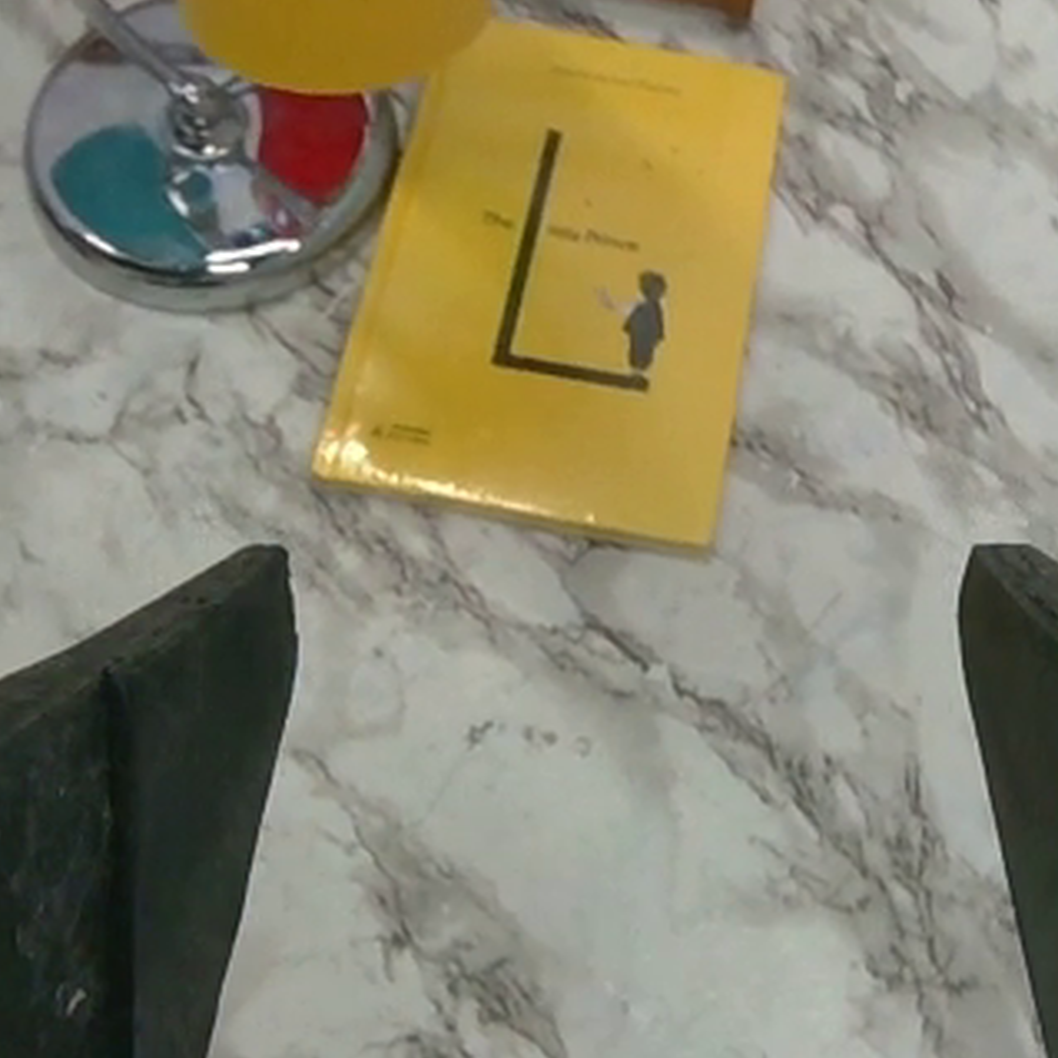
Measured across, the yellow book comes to 147 mm.
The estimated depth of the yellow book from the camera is 496 mm.
